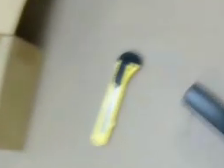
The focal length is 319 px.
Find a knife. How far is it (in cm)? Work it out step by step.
Location: (114, 99)
Opposite edges: (94, 144), (134, 51)
Size in the image = √((134 - 94)² + (144 - 51)²) = 101 px
Actual size ≈ 15.1 cm
Depth = focal length · actual size / size in the image = 319 · 15.1 / 101 = 47.7 cm
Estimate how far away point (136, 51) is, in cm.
46.0
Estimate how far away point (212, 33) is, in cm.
40.5
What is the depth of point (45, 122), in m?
0.535
